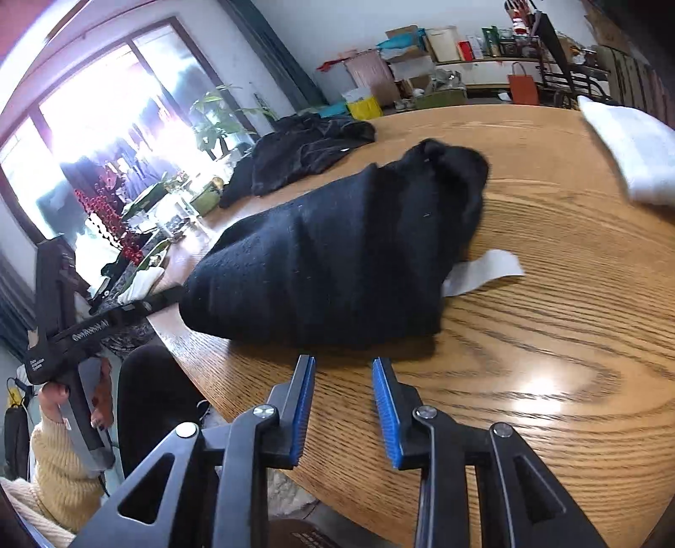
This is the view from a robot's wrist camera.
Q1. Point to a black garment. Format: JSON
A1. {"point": [337, 257]}

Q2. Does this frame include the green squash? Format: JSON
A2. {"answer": false}

